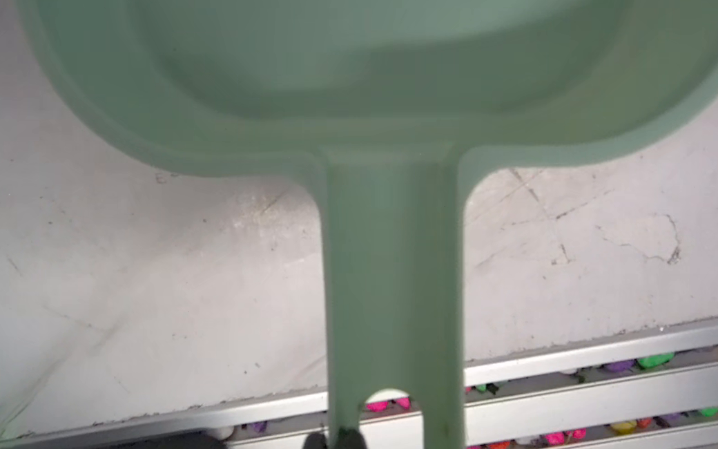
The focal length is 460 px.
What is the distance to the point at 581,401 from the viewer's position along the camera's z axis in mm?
198

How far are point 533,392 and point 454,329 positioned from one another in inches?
5.00

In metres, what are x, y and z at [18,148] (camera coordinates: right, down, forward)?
(-0.106, -0.022, 0.139)

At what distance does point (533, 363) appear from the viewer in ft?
0.616

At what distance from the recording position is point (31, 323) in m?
0.165

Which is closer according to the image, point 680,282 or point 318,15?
point 318,15

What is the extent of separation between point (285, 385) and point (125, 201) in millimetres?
87

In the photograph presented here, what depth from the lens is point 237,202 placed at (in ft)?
0.494

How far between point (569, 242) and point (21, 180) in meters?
0.181

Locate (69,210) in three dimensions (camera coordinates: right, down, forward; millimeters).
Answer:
(-95, -5, 148)

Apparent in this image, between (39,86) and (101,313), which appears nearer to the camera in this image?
(39,86)

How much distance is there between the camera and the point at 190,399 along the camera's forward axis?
18.3cm

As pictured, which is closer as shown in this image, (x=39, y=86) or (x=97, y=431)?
(x=39, y=86)

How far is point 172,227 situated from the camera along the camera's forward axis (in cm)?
15.3

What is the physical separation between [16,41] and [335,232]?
0.370 ft

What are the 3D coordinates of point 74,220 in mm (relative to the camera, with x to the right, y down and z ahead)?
(-94, -2, 150)

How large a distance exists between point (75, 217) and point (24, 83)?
0.041m

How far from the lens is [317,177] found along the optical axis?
0.087 m

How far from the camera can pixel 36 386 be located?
0.578 feet

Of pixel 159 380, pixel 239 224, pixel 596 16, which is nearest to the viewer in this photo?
pixel 596 16

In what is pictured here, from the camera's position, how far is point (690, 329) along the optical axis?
0.611 feet

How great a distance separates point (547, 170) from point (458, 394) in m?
0.087

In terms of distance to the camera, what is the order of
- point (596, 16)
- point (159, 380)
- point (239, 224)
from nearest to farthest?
point (596, 16) → point (239, 224) → point (159, 380)
